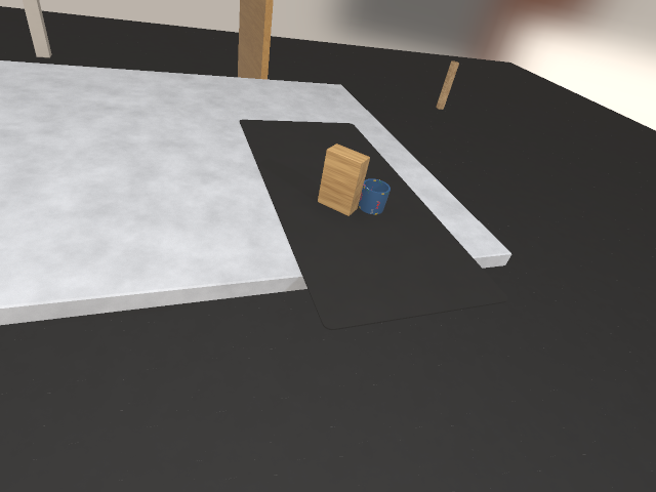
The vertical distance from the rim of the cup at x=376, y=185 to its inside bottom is 37 millimetres.
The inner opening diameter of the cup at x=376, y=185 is 39 millimetres.
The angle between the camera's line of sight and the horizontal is 37°.
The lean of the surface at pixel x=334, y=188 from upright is 0°.
